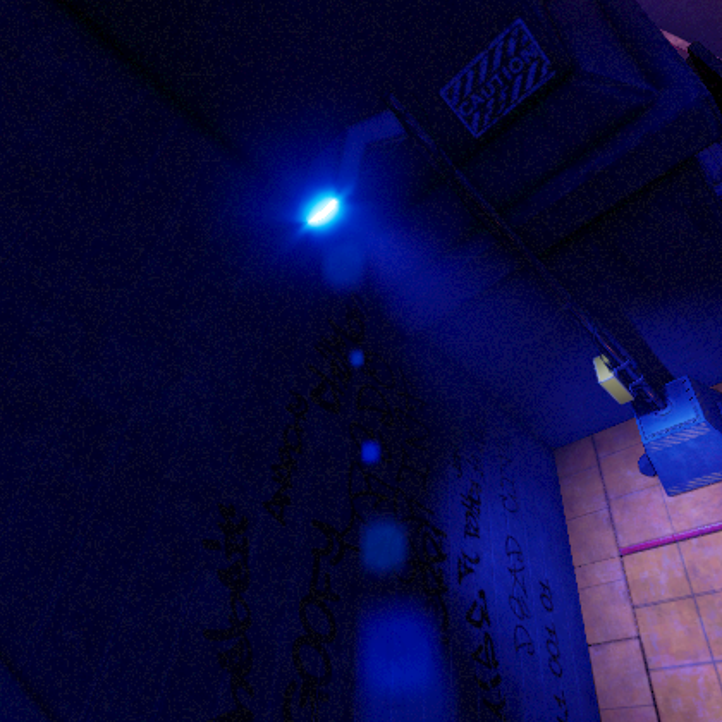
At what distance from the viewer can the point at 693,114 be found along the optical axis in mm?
4703

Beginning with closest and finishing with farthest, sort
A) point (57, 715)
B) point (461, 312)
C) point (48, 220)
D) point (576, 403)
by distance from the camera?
point (57, 715), point (48, 220), point (461, 312), point (576, 403)

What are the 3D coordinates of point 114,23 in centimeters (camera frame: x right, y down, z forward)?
(-225, -306, 526)

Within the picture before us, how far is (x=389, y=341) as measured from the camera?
21.4 ft

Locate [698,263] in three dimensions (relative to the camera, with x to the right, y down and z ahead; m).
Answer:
(3.65, -1.03, 6.01)

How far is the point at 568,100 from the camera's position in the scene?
5.28 metres

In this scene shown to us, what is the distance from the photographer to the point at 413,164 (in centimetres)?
596

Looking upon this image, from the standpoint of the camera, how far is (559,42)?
516 centimetres

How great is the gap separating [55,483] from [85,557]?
456mm

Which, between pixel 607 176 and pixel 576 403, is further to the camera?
pixel 576 403

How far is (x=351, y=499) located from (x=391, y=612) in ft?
3.28

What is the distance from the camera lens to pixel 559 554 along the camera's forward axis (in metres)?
7.13

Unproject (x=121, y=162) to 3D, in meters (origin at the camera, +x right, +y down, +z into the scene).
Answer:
(-2.01, -1.64, 4.75)

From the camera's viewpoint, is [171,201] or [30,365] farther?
[171,201]

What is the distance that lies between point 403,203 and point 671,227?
110 inches

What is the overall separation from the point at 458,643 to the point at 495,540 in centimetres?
153

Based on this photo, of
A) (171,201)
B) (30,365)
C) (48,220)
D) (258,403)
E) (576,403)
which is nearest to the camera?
(30,365)

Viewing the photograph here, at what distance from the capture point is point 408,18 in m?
5.03

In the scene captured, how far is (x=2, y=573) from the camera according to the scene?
273 centimetres

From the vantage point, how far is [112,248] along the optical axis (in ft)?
13.9

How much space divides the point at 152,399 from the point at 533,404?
222 inches

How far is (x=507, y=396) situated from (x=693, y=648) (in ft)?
12.0

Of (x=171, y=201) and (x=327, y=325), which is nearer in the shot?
(x=171, y=201)
